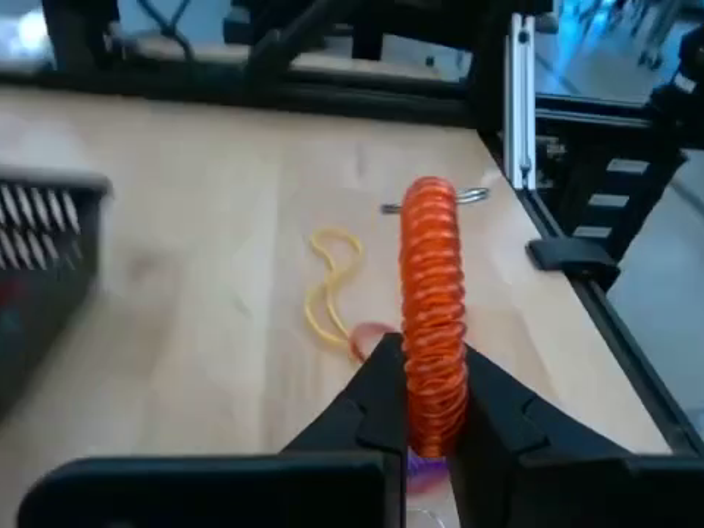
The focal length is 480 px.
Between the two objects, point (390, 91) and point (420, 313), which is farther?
point (390, 91)

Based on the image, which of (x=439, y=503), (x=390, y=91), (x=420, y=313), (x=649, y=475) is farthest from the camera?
(x=390, y=91)

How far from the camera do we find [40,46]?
42.9 centimetres

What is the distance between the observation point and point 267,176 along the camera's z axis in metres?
0.36

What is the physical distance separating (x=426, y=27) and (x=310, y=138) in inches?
12.12

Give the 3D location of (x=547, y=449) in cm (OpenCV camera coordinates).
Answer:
(2.4, 2.3, 5.7)

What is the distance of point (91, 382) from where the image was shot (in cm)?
20.8

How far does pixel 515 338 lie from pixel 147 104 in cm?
36.8

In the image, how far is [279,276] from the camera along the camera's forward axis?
27.3cm

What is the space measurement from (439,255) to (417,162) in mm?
340

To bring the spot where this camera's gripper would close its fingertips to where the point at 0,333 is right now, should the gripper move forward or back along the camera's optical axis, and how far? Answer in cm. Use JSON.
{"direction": "forward", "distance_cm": 5.4}

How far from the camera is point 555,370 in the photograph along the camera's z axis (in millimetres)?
240

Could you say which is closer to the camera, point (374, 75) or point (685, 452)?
point (685, 452)

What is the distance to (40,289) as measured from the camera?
0.601ft

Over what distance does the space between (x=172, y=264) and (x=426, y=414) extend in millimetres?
227

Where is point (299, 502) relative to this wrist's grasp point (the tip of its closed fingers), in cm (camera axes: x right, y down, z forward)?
(-1.9, -0.2, -7.3)

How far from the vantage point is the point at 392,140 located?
0.43 m

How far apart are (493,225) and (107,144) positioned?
0.971 feet

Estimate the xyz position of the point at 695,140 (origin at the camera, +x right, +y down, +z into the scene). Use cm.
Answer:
(37.1, -13.4, 49.1)

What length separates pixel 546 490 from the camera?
48 millimetres

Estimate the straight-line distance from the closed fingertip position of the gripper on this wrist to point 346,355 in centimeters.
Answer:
12.9

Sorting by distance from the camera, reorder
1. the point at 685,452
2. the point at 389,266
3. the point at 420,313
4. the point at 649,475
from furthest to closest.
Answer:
the point at 389,266
the point at 685,452
the point at 420,313
the point at 649,475

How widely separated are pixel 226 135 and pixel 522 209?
0.25 meters

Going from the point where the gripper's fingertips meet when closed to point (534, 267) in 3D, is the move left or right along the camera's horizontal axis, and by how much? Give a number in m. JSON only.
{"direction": "right", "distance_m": 0.104}

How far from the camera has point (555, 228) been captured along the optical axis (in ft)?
1.14

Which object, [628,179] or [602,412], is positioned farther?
[628,179]

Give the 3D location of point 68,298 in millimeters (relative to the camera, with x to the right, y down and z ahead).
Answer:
(-126, 15, 216)
